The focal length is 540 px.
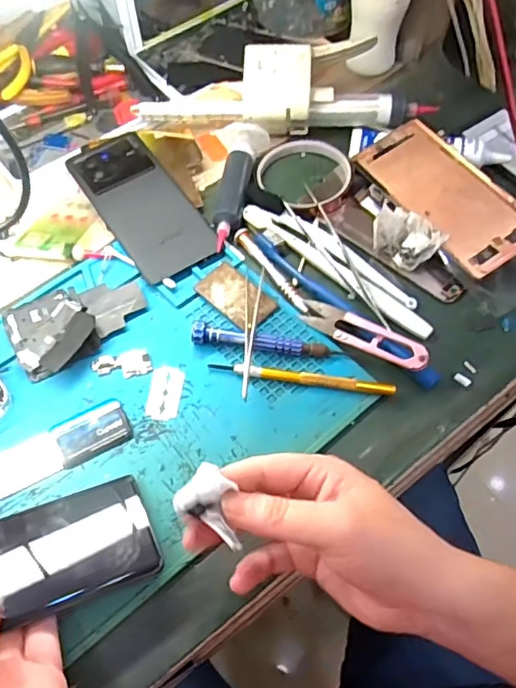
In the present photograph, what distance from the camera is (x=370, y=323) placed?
1.343ft

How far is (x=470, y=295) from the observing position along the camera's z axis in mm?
432

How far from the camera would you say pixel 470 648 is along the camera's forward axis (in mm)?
283

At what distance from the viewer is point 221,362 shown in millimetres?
409

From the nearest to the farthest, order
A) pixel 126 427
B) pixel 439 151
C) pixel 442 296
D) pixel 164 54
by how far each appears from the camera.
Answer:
pixel 126 427 → pixel 442 296 → pixel 439 151 → pixel 164 54

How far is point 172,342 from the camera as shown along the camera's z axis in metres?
0.418

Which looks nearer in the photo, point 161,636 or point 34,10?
point 161,636

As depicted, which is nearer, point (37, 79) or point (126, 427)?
point (126, 427)

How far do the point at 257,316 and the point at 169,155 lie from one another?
19.2 centimetres

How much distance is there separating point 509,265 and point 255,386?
21.6 centimetres

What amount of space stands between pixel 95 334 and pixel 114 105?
0.907 ft

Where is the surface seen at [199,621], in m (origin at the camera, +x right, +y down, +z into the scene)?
(-0.036, 0.171, 0.315)

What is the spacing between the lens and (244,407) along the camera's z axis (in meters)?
0.389

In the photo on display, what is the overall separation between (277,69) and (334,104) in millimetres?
59

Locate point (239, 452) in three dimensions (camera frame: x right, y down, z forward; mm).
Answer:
(-13, 77, 371)

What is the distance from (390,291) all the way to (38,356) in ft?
0.914

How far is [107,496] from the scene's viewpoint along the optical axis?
0.346m

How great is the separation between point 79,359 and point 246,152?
0.241m

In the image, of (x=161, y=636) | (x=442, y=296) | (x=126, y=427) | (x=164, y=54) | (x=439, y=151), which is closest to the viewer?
(x=161, y=636)

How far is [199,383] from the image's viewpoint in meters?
0.400

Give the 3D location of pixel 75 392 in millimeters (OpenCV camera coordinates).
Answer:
(-136, 37, 395)

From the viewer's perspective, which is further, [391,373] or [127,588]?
[391,373]

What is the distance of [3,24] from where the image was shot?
577mm
